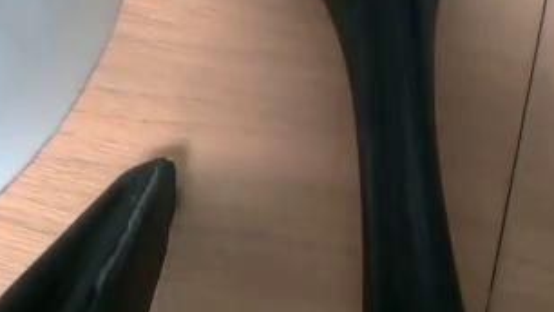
The black utensil handle located at x=402, y=136 lies at roughly 126mm from the camera.
Point x=324, y=127 lies at roughly 142mm from the camera.
Point x=343, y=142 lies at roughly 140mm from the camera.
Point x=198, y=44 lies at roughly 152mm from the camera.
